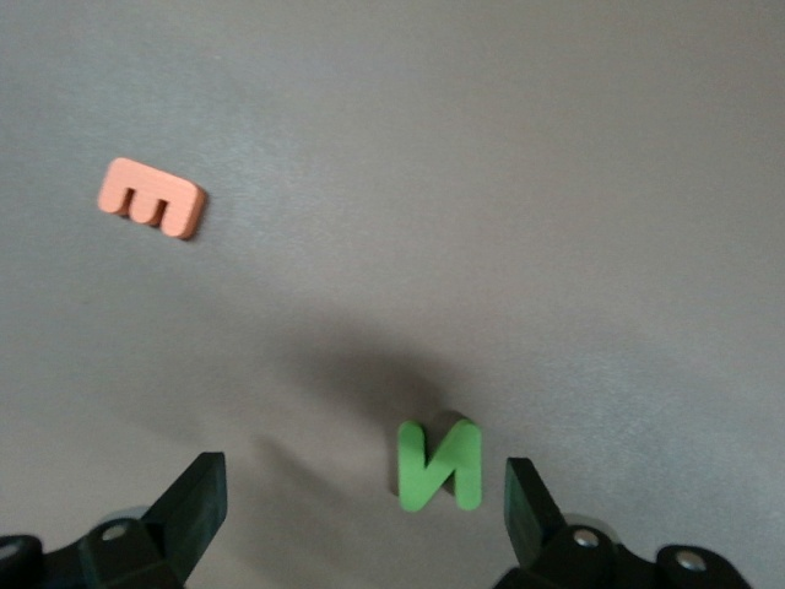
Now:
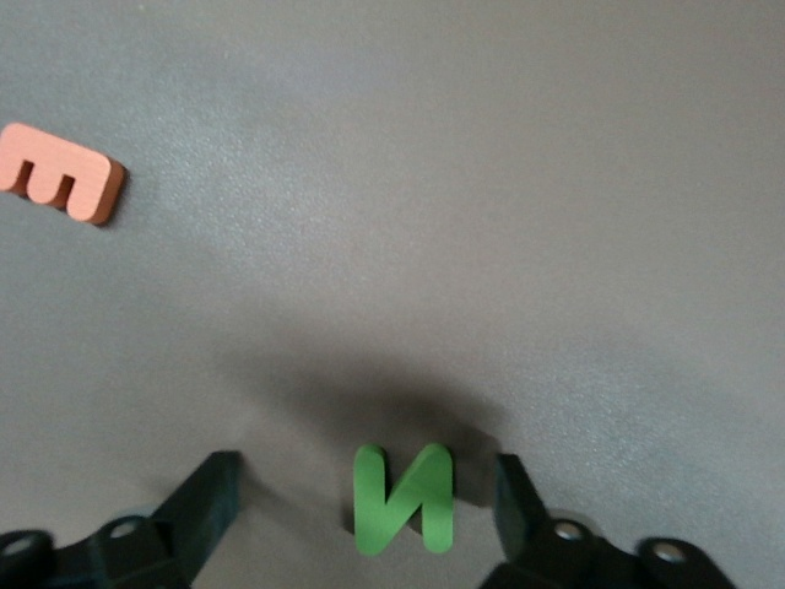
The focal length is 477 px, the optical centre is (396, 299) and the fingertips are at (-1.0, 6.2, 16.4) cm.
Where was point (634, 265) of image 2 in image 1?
[635, 268]
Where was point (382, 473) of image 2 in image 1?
[421, 443]
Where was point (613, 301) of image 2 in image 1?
[616, 298]
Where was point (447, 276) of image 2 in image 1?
[474, 279]
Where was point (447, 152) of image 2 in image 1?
[472, 173]
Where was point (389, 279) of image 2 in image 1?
[426, 281]
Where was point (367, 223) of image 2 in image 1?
[407, 235]
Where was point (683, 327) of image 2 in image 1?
[677, 320]
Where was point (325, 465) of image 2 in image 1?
[374, 438]
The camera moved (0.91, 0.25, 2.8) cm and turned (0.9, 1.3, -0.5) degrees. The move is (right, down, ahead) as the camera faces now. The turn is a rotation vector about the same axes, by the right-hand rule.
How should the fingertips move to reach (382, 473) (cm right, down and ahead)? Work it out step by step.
In image 1: (421, 443)
Lens distortion: small
Corrected for the turn = (421, 443) rotated by (-0.9, -1.3, 0.5) degrees = (409, 451)
Parallax in x = 409 - 382 = 27 px
Pixels from centre = 409 - 396 = 13 px
Depth = (focal length * move right - pixels from centre * move ahead) / parallax = (477 * 0.91 - 13 * 2.8) / 27 = (434.07 - 36.4) / 27 = 397.67 / 27 = 14.7 cm
Right of the camera = (x - centre x) * depth / focal length = (382 - 396) * 14.7 / 477 = -0.4 cm
Down from the camera = (y - centre y) * depth / focal length = (473 - 299) * 14.7 / 477 = 5.4 cm
From the fingertips = (right, down, depth) - fingertips = (-0.4, 5.4, 14.7) - (-1.0, 6.2, 16.4) = (0.6, -0.8, -1.7) cm
Between the fingers? yes
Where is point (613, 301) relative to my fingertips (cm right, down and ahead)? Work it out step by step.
In image 1: (616, 298)
Lens distortion: small
Corrected for the turn = (616, 298) rotated by (-0.9, -1.3, 0.5) degrees = (603, 307)
Parallax in x = 603 - 613 = -10 px
Pixels from centre = 603 - 396 = 207 px
Depth = (focal length * move right - pixels from centre * move ahead) / parallax = (477 * 0.91 - 207 * 2.8) / (-10) = (434.07 - 579.6) / (-10) = -145.53 / (-10) = 14.6 cm
Right of the camera = (x - centre x) * depth / focal length = (613 - 396) * 14.6 / 477 = 6.6 cm
Down from the camera = (y - centre y) * depth / focal length = (301 - 299) * 14.6 / 477 = 0.1 cm
From the fingertips = (right, down, depth) - fingertips = (6.6, 0.1, 14.6) - (-1.0, 6.2, 16.4) = (7.6, -6.1, -1.8) cm
Between the fingers? no
